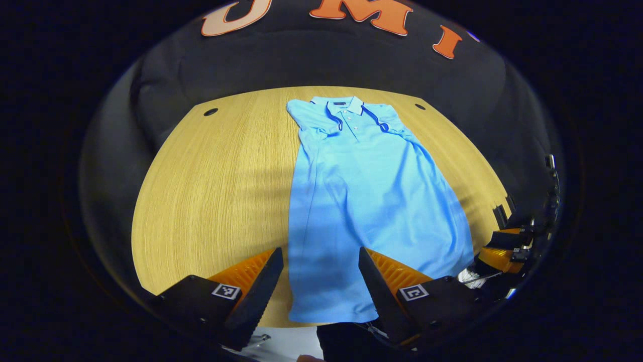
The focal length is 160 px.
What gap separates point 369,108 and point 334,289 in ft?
1.70

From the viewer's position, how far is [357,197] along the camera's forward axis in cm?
25.5

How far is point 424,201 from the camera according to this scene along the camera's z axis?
25.5 cm

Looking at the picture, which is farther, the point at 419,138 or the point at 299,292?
the point at 419,138

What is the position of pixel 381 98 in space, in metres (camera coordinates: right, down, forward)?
(0.242, -0.393, 0.527)

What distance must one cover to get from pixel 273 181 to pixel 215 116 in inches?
15.02

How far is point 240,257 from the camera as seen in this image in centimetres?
19.0

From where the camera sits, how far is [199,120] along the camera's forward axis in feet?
1.28

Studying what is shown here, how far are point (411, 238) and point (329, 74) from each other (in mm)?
661

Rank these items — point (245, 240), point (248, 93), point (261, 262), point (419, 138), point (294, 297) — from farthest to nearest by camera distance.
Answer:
1. point (248, 93)
2. point (419, 138)
3. point (245, 240)
4. point (294, 297)
5. point (261, 262)

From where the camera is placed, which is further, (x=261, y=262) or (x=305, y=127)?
(x=305, y=127)

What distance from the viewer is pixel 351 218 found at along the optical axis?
229 mm

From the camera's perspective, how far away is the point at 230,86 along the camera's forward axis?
451mm

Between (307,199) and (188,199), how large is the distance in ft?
0.78

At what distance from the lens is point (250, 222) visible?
8.82 inches

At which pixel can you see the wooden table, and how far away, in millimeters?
[211,191], 249 millimeters

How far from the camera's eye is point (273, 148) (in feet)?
1.04

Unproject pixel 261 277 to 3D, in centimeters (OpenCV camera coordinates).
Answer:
(-4.2, 7.5, 9.1)

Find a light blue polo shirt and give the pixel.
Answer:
(366,196)
